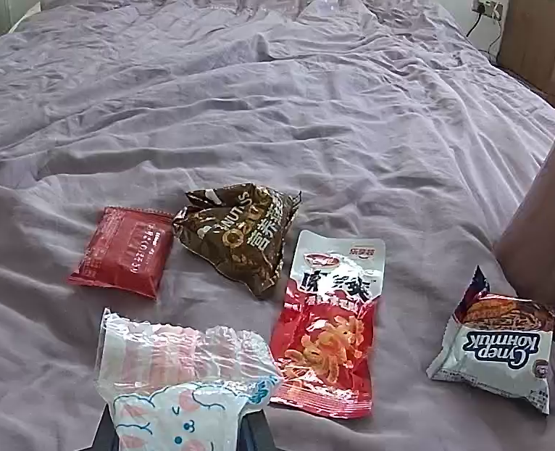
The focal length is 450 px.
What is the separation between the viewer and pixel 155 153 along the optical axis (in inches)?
14.62

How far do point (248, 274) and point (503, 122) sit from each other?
554 millimetres

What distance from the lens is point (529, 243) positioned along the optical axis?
12.48 inches

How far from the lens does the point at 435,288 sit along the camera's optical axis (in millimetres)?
300

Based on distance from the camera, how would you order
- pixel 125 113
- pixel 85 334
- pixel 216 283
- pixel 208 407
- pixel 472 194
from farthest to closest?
pixel 125 113
pixel 472 194
pixel 216 283
pixel 85 334
pixel 208 407

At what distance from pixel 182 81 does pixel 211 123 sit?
10.2 cm

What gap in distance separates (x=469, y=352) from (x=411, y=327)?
0.136ft

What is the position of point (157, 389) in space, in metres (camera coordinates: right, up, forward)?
(-0.027, -0.037, 0.093)

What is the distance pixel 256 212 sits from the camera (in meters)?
0.29

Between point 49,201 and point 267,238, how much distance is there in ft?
0.54

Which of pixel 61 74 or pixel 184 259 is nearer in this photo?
pixel 184 259

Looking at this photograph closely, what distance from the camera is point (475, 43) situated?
1821mm

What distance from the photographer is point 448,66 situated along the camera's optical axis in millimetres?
954

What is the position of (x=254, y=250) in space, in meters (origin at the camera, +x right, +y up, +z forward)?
(-0.014, -0.016, 0.277)

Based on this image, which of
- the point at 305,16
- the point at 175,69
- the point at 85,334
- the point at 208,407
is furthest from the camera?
the point at 305,16

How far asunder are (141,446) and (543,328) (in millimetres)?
253

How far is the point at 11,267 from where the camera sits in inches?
10.10

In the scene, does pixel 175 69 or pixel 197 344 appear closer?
pixel 197 344

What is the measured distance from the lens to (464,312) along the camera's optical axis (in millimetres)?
270

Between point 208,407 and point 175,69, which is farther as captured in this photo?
point 175,69

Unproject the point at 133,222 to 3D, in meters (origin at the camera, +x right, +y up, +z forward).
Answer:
(-0.096, 0.003, 0.290)

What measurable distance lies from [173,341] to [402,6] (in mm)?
1433

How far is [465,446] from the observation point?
0.21 meters
